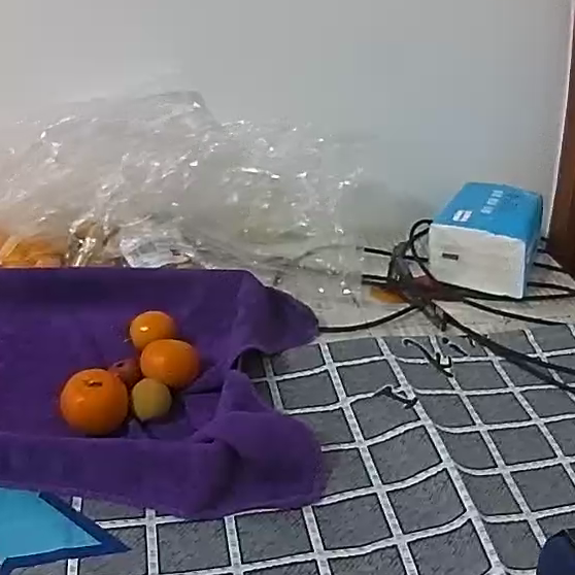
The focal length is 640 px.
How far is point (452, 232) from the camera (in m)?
0.533
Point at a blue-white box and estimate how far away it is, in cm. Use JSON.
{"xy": [488, 239], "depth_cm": 51.9}
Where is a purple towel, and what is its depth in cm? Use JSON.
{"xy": [38, 450], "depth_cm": 33.8}
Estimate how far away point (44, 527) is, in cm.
32.9
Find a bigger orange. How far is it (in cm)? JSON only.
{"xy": [93, 401], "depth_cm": 37.0}
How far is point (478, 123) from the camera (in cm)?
63.1
